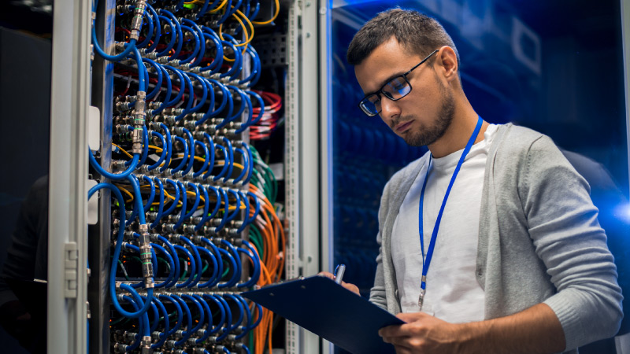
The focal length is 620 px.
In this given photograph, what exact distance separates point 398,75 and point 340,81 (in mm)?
871

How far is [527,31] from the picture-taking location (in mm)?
2271

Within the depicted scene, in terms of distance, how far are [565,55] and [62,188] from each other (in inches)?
67.0

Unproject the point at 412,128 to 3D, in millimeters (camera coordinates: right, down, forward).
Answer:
(298, -149, 1896)

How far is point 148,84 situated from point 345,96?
0.87 meters

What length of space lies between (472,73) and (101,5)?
4.46ft

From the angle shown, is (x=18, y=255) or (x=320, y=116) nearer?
(x=18, y=255)

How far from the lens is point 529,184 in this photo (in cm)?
165

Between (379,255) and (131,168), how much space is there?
2.87ft

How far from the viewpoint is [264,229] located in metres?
2.71

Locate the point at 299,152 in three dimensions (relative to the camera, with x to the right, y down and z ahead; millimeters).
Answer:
(-68, -109, 2721)

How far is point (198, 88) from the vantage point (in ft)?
8.41

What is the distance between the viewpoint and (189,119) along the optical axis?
8.13 ft

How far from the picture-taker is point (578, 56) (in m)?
2.14

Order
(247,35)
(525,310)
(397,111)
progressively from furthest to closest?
(247,35) > (397,111) > (525,310)

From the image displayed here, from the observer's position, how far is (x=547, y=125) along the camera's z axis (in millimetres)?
2182

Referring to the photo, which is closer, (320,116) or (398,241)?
(398,241)

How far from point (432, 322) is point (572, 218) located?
1.44 ft

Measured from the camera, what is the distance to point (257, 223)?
2.70m

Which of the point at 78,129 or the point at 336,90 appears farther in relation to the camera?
the point at 336,90

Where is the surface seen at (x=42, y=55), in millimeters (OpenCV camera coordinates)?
(-737, -329, 1669)

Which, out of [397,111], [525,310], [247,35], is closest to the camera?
[525,310]

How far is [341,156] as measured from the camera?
8.80 ft
